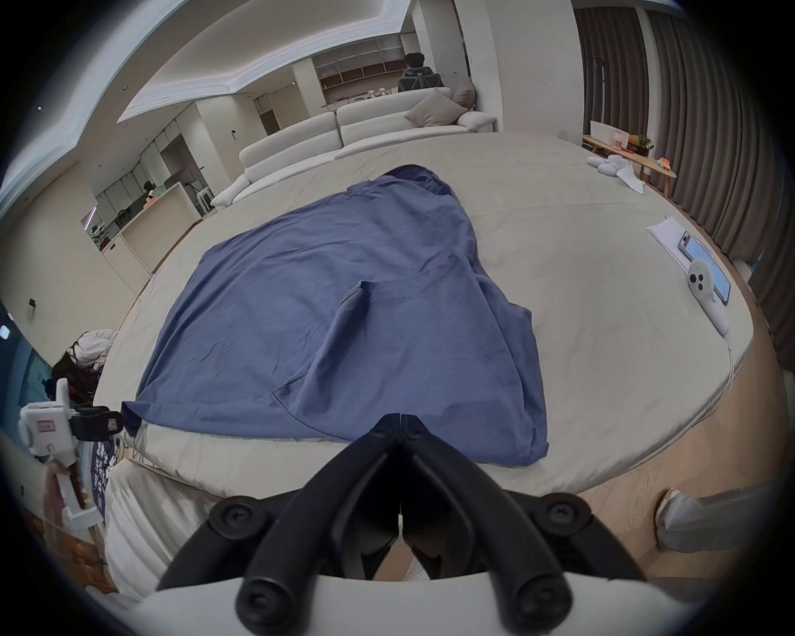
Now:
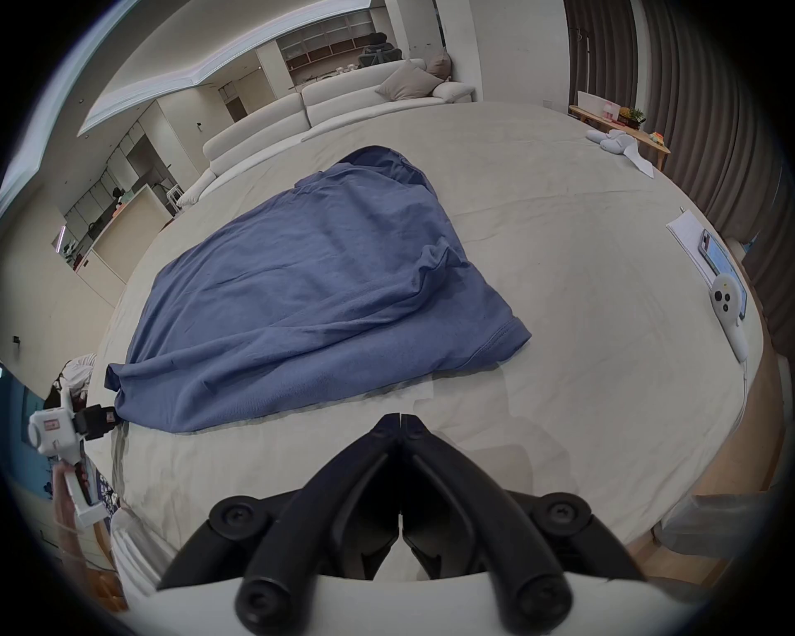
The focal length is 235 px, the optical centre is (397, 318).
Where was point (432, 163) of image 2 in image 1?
[456, 181]
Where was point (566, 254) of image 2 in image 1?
[551, 242]
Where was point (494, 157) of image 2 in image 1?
[504, 178]
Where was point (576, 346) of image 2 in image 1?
[556, 295]
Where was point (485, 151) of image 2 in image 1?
[498, 173]
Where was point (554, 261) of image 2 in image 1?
[541, 245]
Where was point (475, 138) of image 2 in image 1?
[491, 163]
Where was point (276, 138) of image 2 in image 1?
[310, 153]
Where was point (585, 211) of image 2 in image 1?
[572, 216]
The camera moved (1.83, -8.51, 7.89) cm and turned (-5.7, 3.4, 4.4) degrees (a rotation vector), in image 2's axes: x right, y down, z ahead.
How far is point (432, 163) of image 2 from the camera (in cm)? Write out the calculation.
Match in image 1: (456, 181)
Lens distortion: too large to triangulate
Estimated depth: about 33.2 cm
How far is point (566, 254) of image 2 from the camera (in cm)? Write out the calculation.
Match in image 1: (551, 242)
Lens distortion: too large to triangulate
Estimated depth: about 19.6 cm
